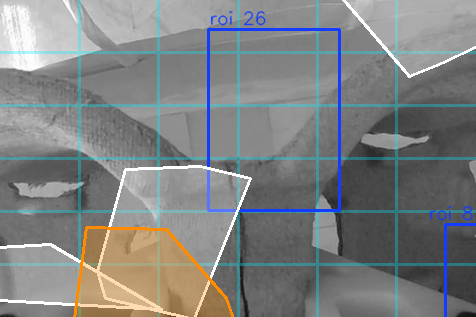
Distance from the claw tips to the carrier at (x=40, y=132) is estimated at 4.9 centimeters.
